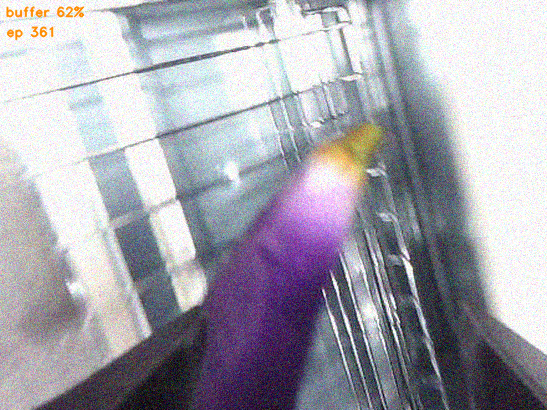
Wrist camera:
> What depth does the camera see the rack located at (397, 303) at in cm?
32.2 centimetres
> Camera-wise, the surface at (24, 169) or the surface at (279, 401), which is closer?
the surface at (279, 401)
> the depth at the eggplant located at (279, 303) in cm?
18.1 centimetres
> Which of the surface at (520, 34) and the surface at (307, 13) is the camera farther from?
the surface at (307, 13)
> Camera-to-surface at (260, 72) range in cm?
30.6 centimetres
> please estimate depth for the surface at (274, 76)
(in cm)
30.9 centimetres
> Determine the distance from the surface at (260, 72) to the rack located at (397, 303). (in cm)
15.3 centimetres
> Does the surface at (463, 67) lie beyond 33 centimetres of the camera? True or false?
false
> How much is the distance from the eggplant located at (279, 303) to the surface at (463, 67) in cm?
9.2 centimetres
